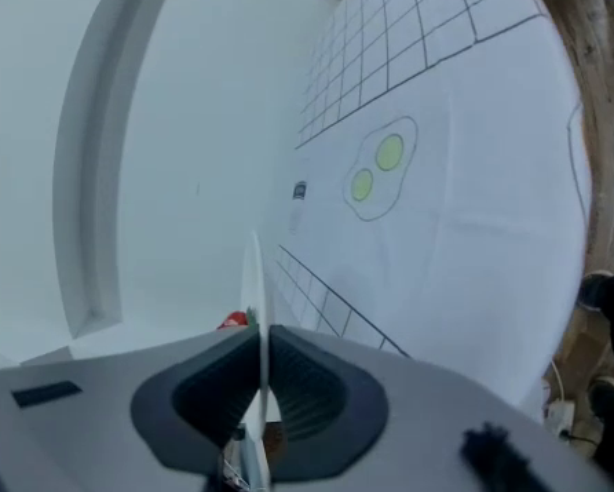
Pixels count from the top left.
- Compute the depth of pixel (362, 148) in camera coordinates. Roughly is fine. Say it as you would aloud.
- Two hundred ninety-five millimetres.
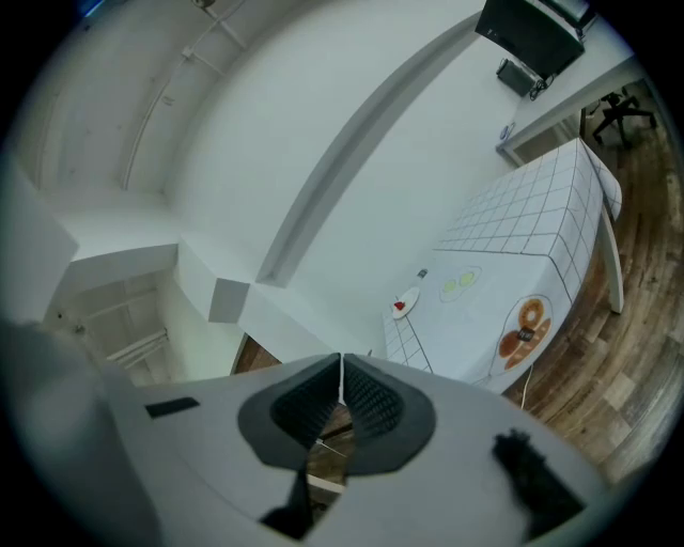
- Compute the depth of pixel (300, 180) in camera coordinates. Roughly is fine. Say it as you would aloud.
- Seven hundred twenty-eight millimetres.
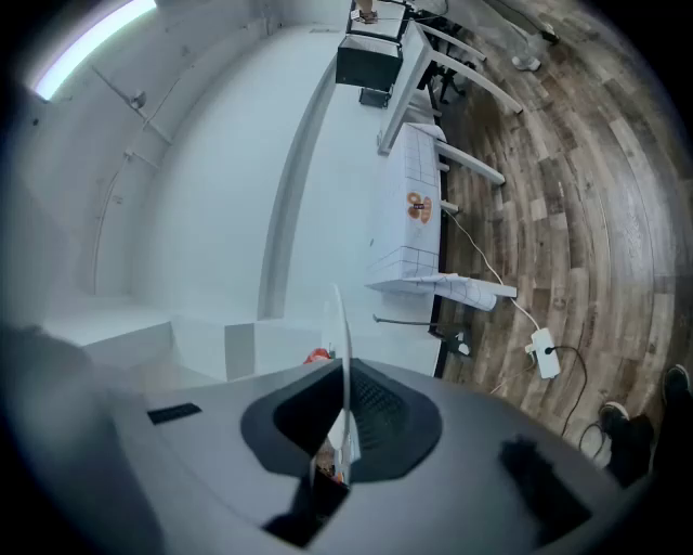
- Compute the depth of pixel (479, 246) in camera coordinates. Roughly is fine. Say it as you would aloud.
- One thousand two millimetres.
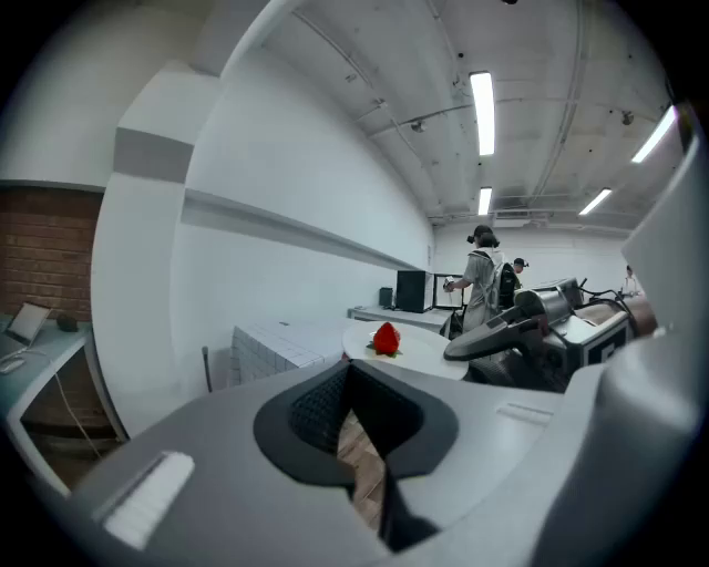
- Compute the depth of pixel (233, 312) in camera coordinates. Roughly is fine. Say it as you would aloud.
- Eight hundred ninety millimetres.
